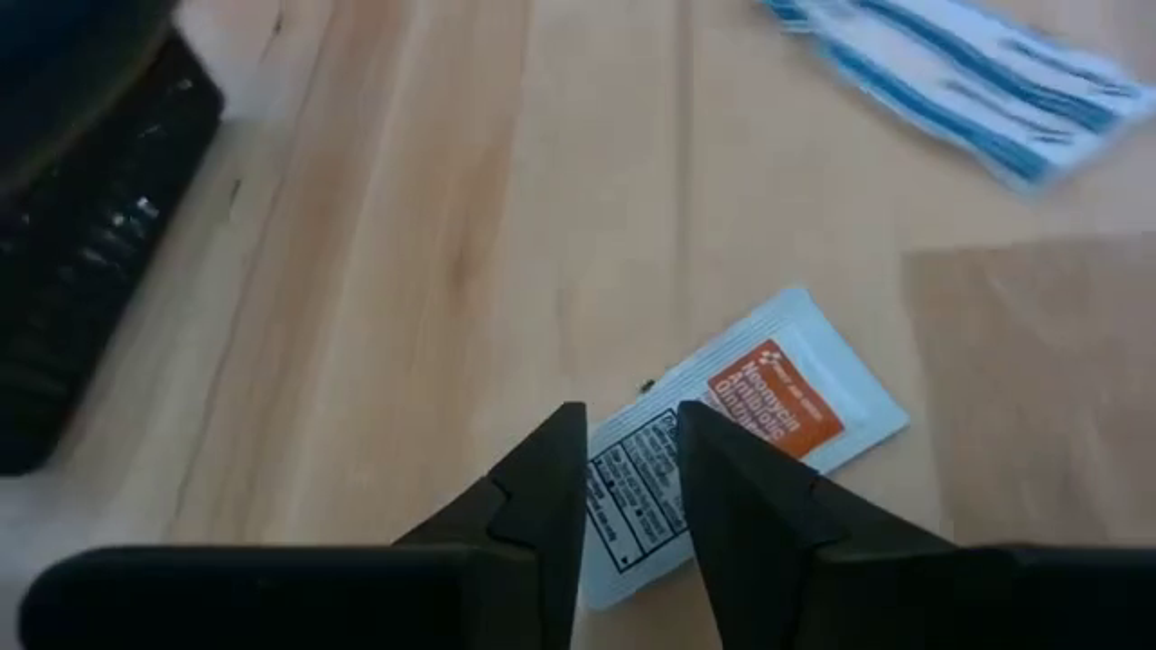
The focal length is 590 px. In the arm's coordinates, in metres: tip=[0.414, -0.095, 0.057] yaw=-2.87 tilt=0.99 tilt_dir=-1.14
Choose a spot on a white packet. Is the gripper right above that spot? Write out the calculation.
White packet: pixel (781, 376)
Where the gripper would land: (641, 445)
Offset right in the picture ≈ 0.029 m
Offset up in the picture ≈ 0.010 m
Picture right, in the arm's axes = (cos(yaw), sin(yaw)) = (cos(-2.87), sin(-2.87)) = (-0.963, -0.268)
Picture up, in the arm's axes = (-sin(yaw), cos(yaw)) = (0.268, -0.963)
Move = offset right × picture right + offset up × picture up = 0.029 × (-0.963, -0.268) + 0.010 × (0.268, -0.963) = (-0.025, -0.017) m
Goal = tip + move = (0.414, -0.095) + (-0.025, -0.017) = (0.389, -0.112) m
Length of the move = √((-0.025)² + (-0.017)²) = 0.030 m
Lined up (within 0.02 m)? 0.030 ≥ 0.02, so no
